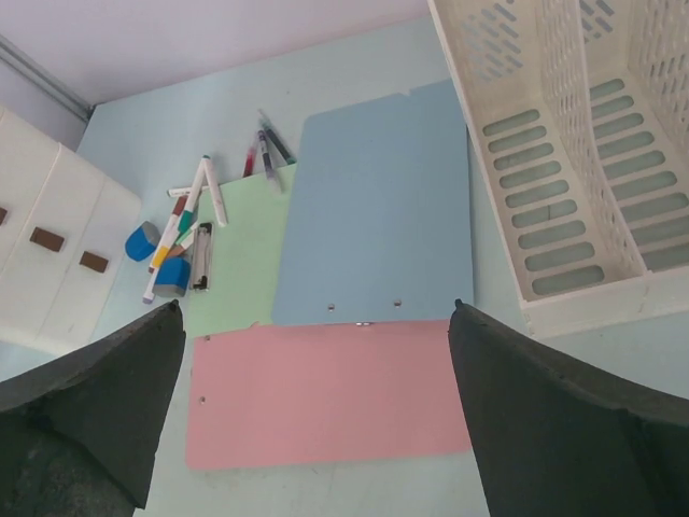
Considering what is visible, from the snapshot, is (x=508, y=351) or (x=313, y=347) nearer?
(x=508, y=351)

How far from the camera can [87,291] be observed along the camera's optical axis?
656 millimetres

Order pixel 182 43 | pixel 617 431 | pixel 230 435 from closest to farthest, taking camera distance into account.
pixel 617 431 < pixel 230 435 < pixel 182 43

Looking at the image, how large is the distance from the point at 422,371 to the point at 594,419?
0.379m

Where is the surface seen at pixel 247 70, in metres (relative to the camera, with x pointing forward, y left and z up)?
(0.760, 0.162, 0.311)

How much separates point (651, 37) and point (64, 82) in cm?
97.9

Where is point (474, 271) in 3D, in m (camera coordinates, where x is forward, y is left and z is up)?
(0.456, -0.125, -0.013)

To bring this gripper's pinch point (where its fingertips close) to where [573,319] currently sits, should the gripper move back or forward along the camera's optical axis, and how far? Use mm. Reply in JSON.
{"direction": "forward", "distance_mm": 224}

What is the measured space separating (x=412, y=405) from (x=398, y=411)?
0.014 m

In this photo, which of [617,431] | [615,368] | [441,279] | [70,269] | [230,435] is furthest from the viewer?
[70,269]

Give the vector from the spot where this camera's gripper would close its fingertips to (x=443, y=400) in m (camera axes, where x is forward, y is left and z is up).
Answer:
(0.273, -0.098, -0.110)

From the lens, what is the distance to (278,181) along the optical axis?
0.618 metres

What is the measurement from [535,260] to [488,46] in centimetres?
20.7

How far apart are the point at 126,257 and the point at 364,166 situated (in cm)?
39.7

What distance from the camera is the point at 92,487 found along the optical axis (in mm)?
85

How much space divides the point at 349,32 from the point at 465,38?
0.302 meters

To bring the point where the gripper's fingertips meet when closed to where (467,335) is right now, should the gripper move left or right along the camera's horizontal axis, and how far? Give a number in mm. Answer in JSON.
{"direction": "right", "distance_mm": 44}

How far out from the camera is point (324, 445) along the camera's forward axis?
448 millimetres

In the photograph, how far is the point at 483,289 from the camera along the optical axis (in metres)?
0.447

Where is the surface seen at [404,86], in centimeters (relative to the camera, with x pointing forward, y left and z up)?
(59.8, -7.6, 22.0)

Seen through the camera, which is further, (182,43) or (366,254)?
(182,43)

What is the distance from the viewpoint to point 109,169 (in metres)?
0.816

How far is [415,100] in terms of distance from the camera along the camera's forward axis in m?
0.579

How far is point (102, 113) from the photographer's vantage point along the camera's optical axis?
0.911 meters

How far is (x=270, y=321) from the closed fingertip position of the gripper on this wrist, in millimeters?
396

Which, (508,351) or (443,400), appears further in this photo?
(443,400)

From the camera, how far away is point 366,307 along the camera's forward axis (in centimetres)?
48.0
